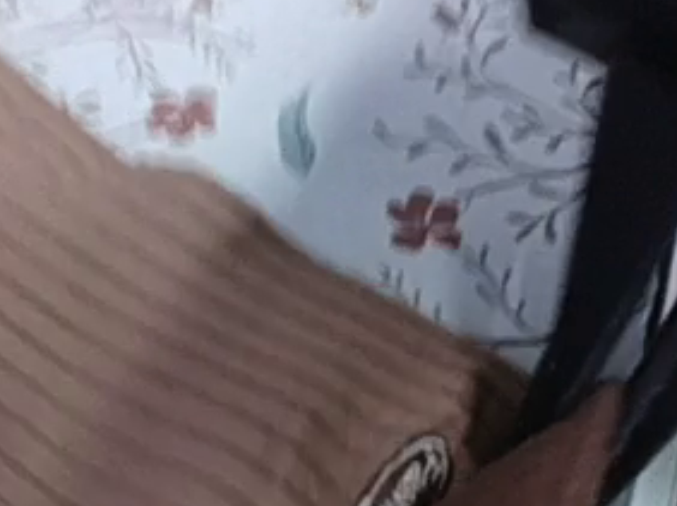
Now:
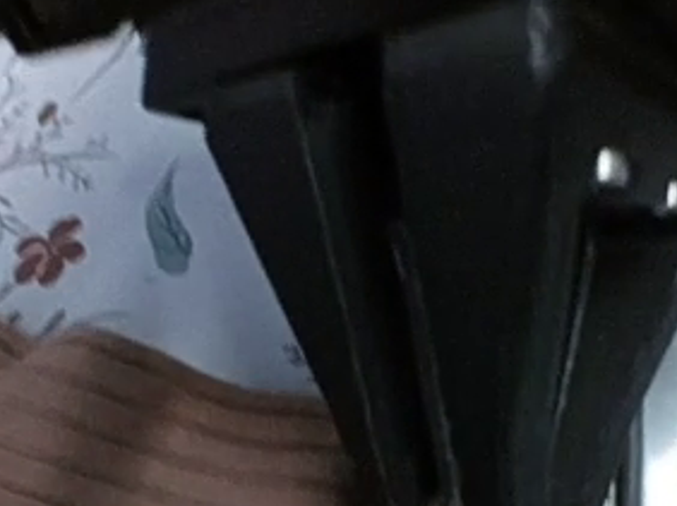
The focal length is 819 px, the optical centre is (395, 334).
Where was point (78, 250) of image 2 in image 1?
[209, 117]
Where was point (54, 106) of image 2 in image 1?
out of view
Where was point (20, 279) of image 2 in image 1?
[149, 122]
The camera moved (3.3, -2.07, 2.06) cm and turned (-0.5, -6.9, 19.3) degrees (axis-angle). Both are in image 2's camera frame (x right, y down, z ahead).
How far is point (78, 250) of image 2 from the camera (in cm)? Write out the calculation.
In image 1: (209, 117)
Lens distortion: too large to triangulate
Depth by eye ≈ 16.8 cm
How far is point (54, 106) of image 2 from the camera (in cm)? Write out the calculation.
In image 1: out of view, so can't triangulate
Depth by eye ≈ 19.5 cm
